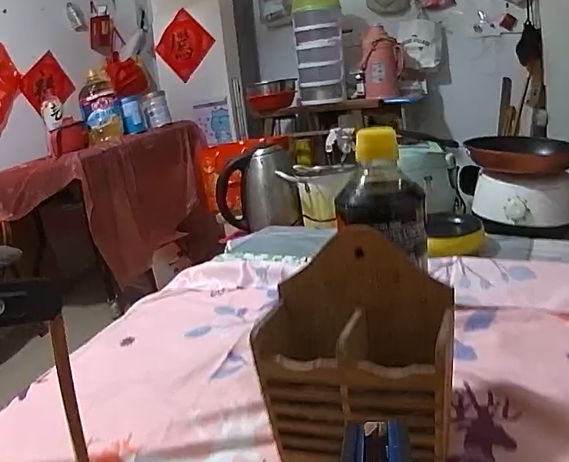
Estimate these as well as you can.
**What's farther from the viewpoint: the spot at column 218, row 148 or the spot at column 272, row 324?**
the spot at column 218, row 148

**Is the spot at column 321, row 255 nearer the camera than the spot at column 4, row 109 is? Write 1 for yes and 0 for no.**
1

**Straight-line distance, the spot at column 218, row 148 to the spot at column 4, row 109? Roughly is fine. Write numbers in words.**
one hundred thirty-three centimetres

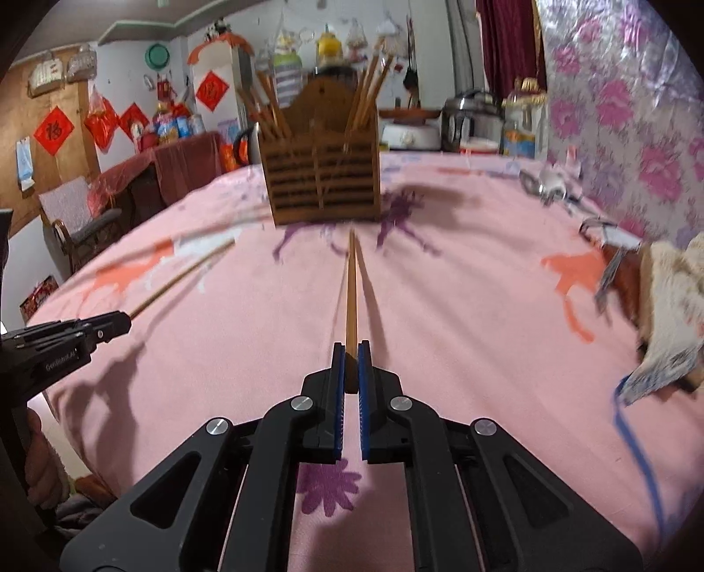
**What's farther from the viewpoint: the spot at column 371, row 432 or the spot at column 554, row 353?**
the spot at column 554, row 353

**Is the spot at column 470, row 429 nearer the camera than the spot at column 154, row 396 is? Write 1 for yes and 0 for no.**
1

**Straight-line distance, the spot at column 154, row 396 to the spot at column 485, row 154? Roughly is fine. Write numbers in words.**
eighty-two centimetres

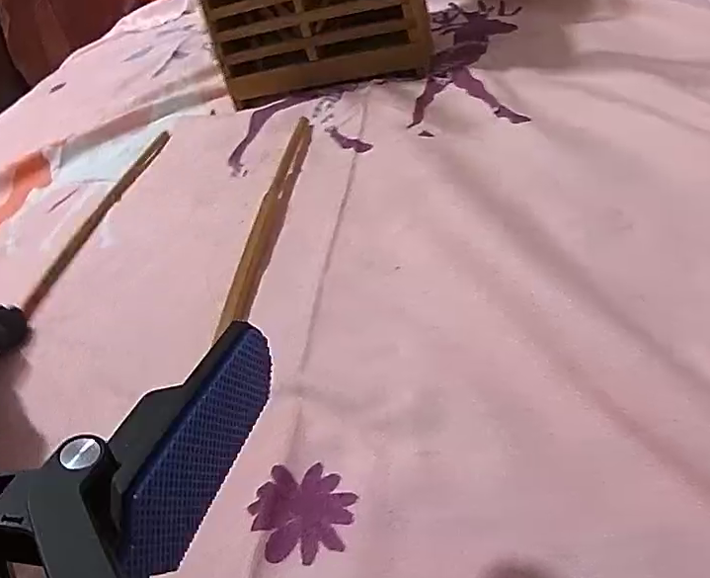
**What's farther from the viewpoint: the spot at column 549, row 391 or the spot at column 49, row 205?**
the spot at column 49, row 205

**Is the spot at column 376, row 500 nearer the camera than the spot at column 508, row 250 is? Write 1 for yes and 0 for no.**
1

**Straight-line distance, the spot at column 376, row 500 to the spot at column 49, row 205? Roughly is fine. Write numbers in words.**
thirty-three centimetres

